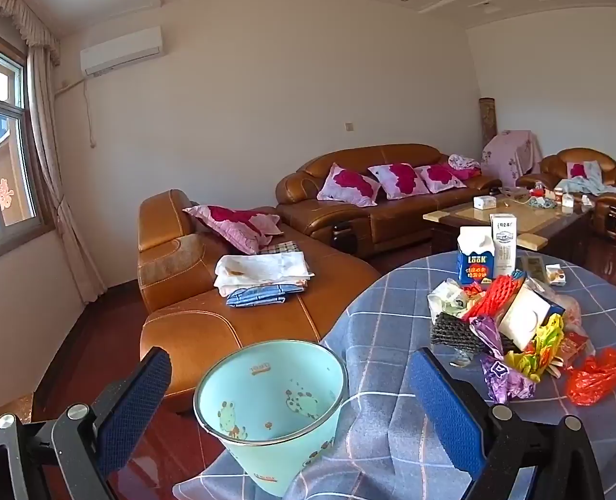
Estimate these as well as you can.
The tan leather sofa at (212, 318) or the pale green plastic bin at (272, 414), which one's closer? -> The pale green plastic bin.
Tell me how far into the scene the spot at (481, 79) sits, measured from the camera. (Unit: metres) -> 3.58 m.
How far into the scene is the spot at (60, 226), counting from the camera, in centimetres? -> 181 cm.
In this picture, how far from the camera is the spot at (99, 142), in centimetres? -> 207 cm.
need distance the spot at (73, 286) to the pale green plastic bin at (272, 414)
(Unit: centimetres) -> 235 cm.
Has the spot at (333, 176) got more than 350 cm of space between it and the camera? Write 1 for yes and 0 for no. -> 0
